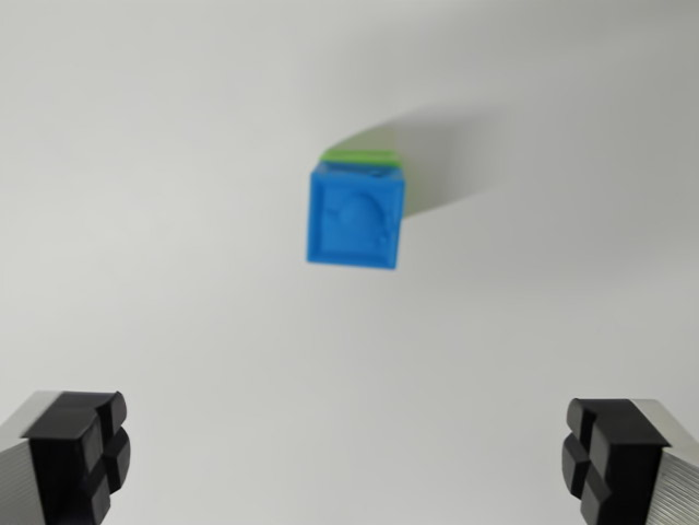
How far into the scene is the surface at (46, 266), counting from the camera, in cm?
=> 43.9 centimeters.
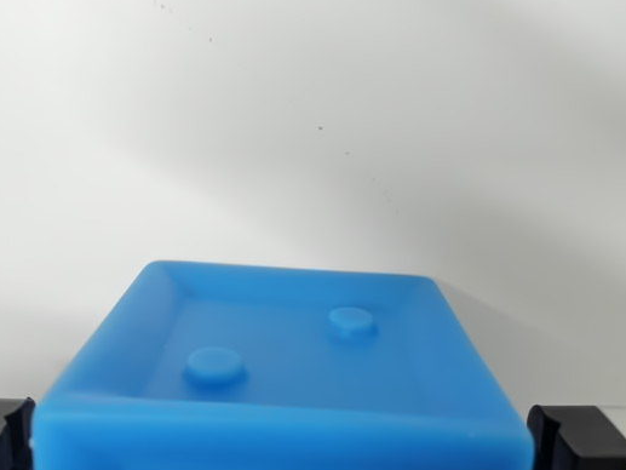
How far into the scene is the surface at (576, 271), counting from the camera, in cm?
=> 11.6 centimeters.
